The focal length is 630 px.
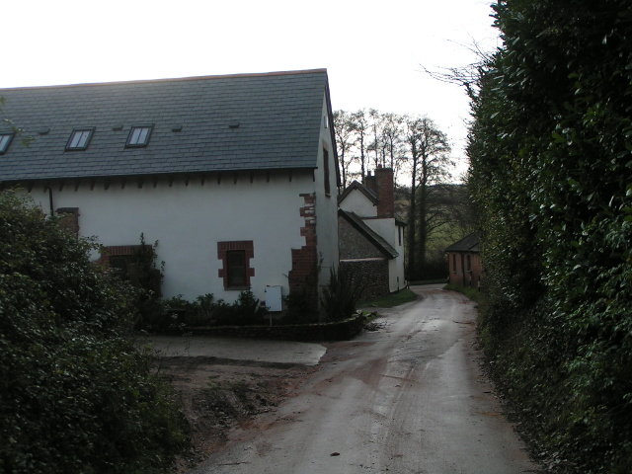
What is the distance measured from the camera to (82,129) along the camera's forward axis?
69.4 feet

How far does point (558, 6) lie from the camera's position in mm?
6023

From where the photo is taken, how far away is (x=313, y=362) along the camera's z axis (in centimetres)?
1444

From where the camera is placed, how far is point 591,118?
18.1 ft

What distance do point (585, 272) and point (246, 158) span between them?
14396 mm

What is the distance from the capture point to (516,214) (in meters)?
9.84

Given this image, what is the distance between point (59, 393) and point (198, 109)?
1673 centimetres

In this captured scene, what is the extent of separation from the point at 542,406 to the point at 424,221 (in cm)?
4764

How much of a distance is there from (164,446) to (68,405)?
5.10ft

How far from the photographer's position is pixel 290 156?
19.0m

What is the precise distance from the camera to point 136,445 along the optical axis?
6.59 meters

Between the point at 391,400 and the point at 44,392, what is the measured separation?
5.63 meters

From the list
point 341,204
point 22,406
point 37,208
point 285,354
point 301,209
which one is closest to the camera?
point 22,406

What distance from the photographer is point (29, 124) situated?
2159 centimetres

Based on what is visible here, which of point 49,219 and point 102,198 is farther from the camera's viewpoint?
point 102,198

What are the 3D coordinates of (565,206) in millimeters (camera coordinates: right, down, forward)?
(2490, -301, 6305)

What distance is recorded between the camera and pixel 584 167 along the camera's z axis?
19.2 feet

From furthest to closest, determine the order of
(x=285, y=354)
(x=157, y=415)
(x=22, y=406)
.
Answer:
(x=285, y=354)
(x=157, y=415)
(x=22, y=406)

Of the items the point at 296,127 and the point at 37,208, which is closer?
the point at 37,208

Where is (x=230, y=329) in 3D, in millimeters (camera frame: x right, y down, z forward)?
(-2467, 2667, 18234)

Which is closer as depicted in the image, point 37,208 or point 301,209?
point 37,208

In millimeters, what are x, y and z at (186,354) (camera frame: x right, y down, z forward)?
(-2939, 2648, 14289)

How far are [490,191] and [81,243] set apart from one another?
721 cm
